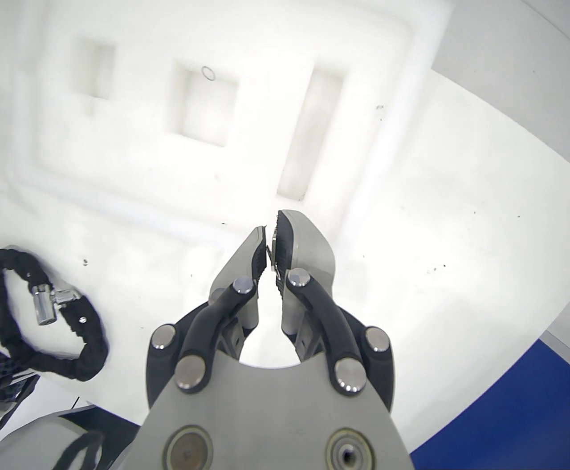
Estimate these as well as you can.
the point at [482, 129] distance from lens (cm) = 17
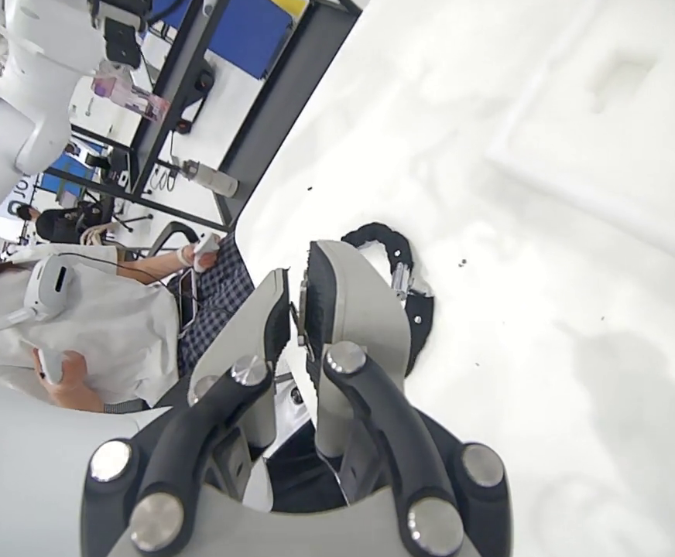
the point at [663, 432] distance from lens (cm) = 26
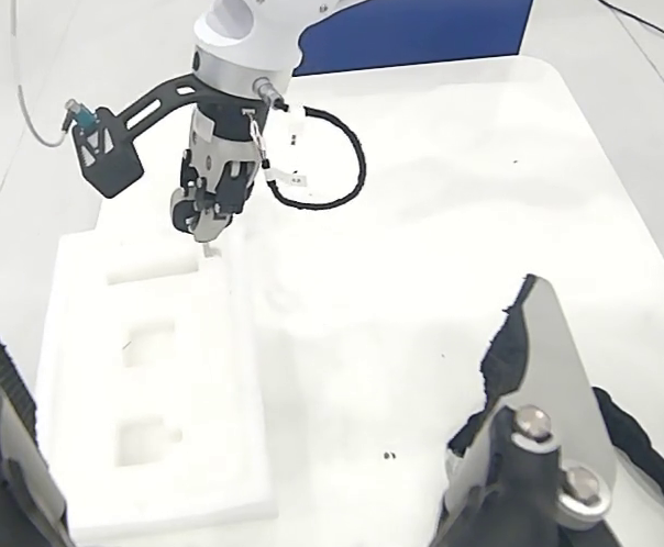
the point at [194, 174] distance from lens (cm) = 42
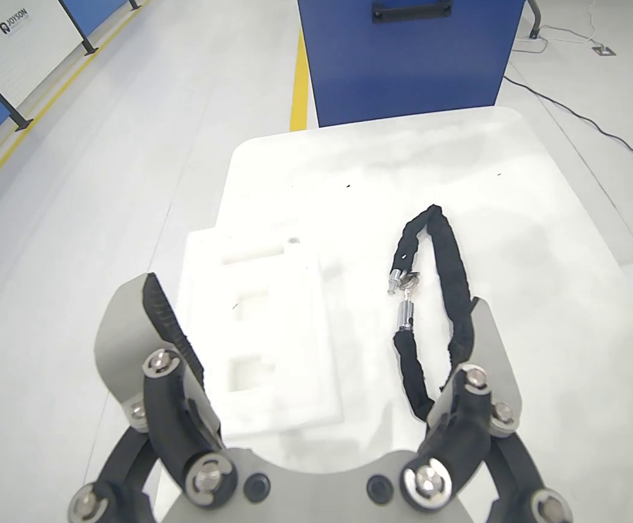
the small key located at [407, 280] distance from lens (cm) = 39
